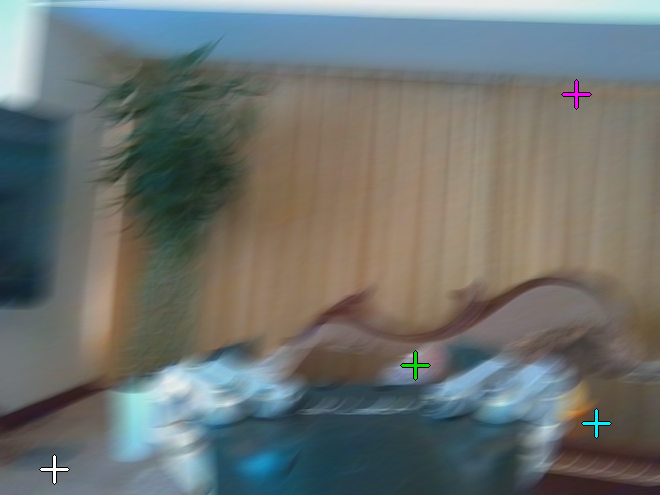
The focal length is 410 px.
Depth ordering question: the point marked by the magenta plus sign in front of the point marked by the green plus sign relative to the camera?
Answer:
no
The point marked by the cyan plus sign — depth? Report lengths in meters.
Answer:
0.60 m
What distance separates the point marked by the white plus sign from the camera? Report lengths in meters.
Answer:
1.83 m
